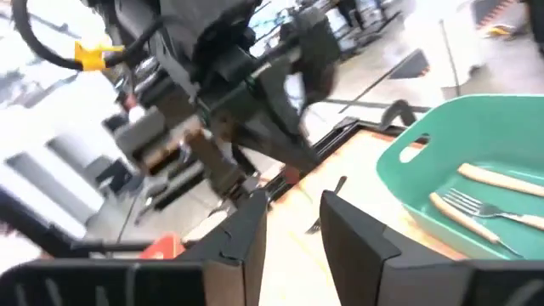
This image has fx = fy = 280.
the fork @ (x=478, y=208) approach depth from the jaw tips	9.0in
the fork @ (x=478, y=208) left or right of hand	Right
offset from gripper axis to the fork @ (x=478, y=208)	Right 10.8in and down 5.7in
